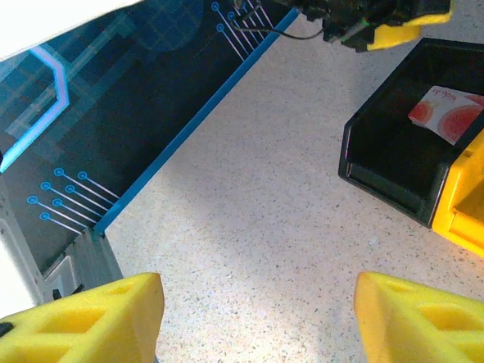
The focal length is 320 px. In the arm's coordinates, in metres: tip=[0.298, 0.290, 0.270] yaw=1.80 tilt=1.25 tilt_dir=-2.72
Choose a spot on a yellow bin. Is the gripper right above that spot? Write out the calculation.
Yellow bin: at (481, 207)
Where the gripper would land: below the picture
Offset right in the picture ≈ 0.105 m
Offset up in the picture ≈ 0.140 m
Picture right, in the arm's axes = (cos(yaw), sin(yaw)) = (cos(1.80), sin(1.80)) = (-0.227, 0.974)
Picture up, in the arm's axes = (-sin(yaw), cos(yaw)) = (-0.974, -0.227)
Move = offset right × picture right + offset up × picture up = 0.105 × (-0.227, 0.974) + 0.140 × (-0.974, -0.227) = (-0.160, 0.070) m
Target = tip + move = (0.298, 0.290) + (-0.160, 0.070) = (0.138, 0.360) m
Distance to move = √((-0.160)² + 0.070²) = 0.175 m
Lined up (within 0.02 m)? 0.175 ≥ 0.02, so no
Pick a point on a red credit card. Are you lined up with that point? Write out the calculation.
Red credit card: at (449, 116)
Where the gripper would land: below the picture
Offset right in the picture ≈ 0.122 m
Offset up in the picture ≈ 0.254 m
Picture right, in the arm's axes = (cos(yaw), sin(yaw)) = (cos(1.80), sin(1.80)) = (-0.227, 0.974)
Picture up, in the arm's axes = (-sin(yaw), cos(yaw)) = (-0.974, -0.227)
Move = offset right × picture right + offset up × picture up = 0.122 × (-0.227, 0.974) + 0.254 × (-0.974, -0.227) = (-0.275, 0.061) m
Target = tip + move = (0.298, 0.290) + (-0.275, 0.061) = (0.023, 0.351) m
Distance to move = √((-0.275)² + 0.061²) = 0.282 m
Lined up (within 0.02 m)? 0.282 ≥ 0.02, so no
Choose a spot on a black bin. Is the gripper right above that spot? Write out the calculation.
Black bin: at (391, 154)
Where the gripper would land: below the picture
Offset right in the picture ≈ 0.050 m
Offset up in the picture ≈ 0.240 m
Picture right, in the arm's axes = (cos(yaw), sin(yaw)) = (cos(1.80), sin(1.80)) = (-0.227, 0.974)
Picture up, in the arm's axes = (-sin(yaw), cos(yaw)) = (-0.974, -0.227)
Move = offset right × picture right + offset up × picture up = 0.050 × (-0.227, 0.974) + 0.240 × (-0.974, -0.227) = (-0.245, -0.006) m
Target = tip + move = (0.298, 0.290) + (-0.245, -0.006) = (0.053, 0.284) m
Distance to move = √((-0.245)² + (-0.006)²) = 0.245 m
Lined up (within 0.02 m)? 0.245 ≥ 0.02, so no
